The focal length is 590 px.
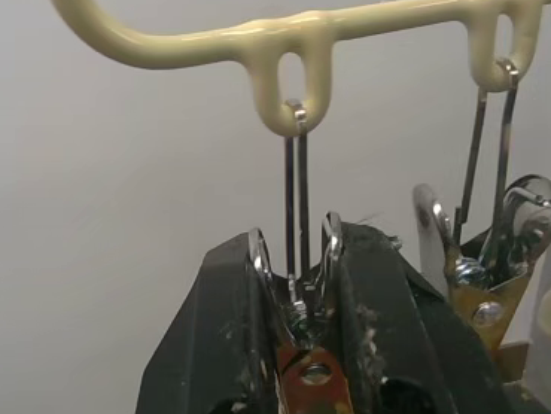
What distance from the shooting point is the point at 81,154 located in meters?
0.610

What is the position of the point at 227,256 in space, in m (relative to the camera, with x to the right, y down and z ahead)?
(-0.008, 0.008, 0.093)

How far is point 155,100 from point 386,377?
1.863ft

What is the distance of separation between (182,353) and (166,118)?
0.563m

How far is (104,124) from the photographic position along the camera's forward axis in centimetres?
60.1

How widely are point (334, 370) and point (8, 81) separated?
555mm

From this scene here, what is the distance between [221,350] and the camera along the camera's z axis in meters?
0.072

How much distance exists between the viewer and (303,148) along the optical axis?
132 mm

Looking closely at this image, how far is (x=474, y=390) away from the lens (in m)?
0.066

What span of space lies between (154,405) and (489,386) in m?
0.039

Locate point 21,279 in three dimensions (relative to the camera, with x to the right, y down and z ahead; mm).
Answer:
(-292, 83, 662)

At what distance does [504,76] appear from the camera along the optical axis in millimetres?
145

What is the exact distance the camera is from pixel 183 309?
0.269 feet

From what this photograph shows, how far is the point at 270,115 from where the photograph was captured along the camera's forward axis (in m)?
0.112

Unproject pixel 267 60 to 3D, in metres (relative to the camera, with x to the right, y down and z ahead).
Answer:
(-0.001, -0.026, 0.105)

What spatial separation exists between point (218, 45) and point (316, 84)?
0.021 m

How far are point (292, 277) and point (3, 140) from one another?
570 mm

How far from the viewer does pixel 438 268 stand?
139 millimetres
